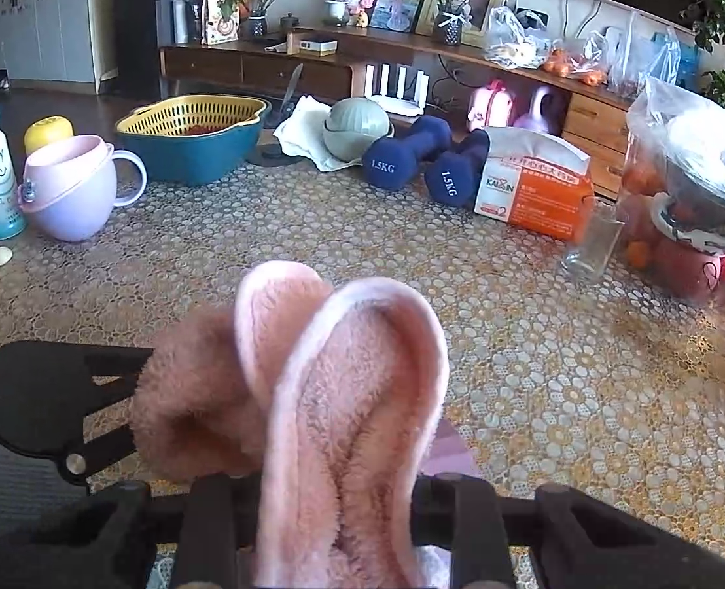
Prompt: Check whether the distance from the camera to the tabletop at pixel (x=551, y=352) is below 60cm. Yes or no?
Response: Yes.

Prompt: Check whether the distance from the camera to the point at (x=9, y=242) is below 20cm. Yes or no?
Response: No.

Prompt: Check whether the distance from the camera to the point at (x=118, y=319) is below 84cm. Yes or no?
Response: Yes.

Prompt: Check whether the distance from the camera to the point at (x=611, y=321) is below 100cm. Yes or no?
Response: Yes.

Prompt: Check whether the distance from the camera to the point at (x=609, y=402) is below 83cm. Yes or no?
Response: Yes.

Prompt: Check whether the distance from the camera to the point at (x=309, y=512) is below 6.3cm. Yes or no?
Response: No.

Prompt: What's the depth of the point at (x=21, y=228) in this frame, in centimeters? No need to be exact. Tell me briefly.
Response: Close to 47cm.

